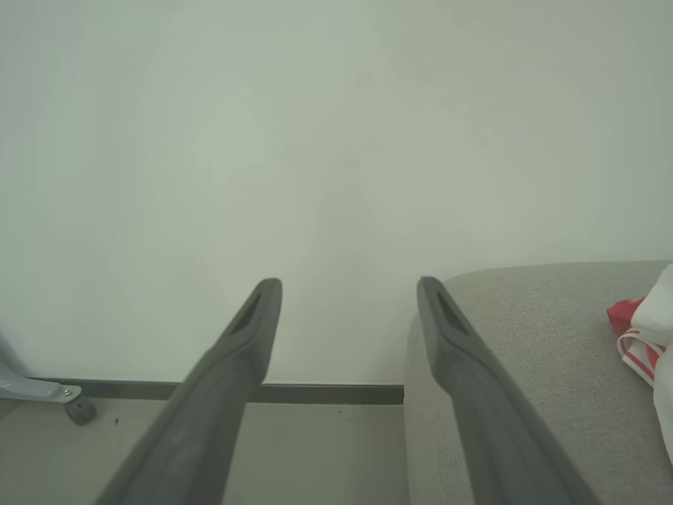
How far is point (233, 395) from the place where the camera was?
78mm

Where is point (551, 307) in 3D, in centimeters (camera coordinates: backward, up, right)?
(-32.4, -5.5, 21.7)

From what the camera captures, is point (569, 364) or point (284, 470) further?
point (284, 470)

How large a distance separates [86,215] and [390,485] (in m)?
0.66

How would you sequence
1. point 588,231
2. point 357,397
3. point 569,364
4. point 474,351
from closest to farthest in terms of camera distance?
point 474,351, point 569,364, point 588,231, point 357,397

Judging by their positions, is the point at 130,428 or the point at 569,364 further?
the point at 130,428

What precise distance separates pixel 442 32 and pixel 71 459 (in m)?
0.92

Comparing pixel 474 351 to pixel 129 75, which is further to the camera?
pixel 129 75

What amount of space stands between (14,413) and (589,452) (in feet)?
3.46

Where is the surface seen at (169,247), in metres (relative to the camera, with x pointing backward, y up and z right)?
(-0.588, 0.007, -0.275)

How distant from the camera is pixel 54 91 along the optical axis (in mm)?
512

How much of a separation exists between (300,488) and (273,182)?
1.597ft

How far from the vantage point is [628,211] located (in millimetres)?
439

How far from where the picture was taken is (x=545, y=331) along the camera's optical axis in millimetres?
296

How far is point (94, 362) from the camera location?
28.76 inches

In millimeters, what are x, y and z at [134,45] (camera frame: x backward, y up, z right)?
(-470, 266, -259)

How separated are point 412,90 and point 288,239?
273mm

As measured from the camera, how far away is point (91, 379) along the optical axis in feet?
2.48

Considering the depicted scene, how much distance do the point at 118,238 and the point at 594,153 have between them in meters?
0.73

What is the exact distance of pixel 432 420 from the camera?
29.5 cm

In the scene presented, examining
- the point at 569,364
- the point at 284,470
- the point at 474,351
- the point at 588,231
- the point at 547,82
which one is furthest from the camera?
the point at 284,470

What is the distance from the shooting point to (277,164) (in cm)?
50.1

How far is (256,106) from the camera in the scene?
47.5cm
